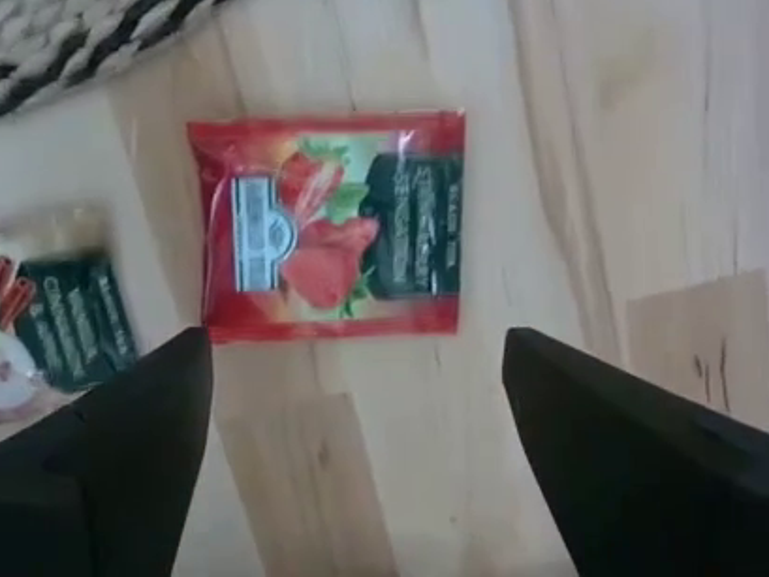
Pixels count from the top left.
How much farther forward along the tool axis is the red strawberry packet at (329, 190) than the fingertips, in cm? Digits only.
6.0
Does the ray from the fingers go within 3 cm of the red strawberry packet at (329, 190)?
yes
